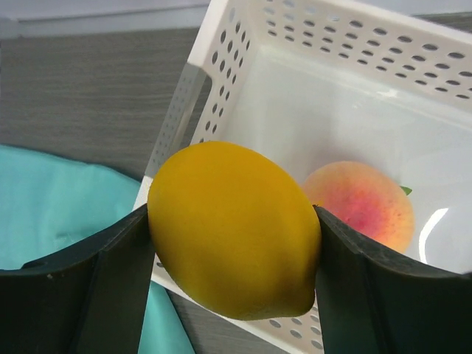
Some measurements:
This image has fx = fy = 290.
Operator: Please find the distance between the yellow fruit at <234, 225> and the gripper's fingertips. Measure in centimetres.
Robot: 5.6 cm.
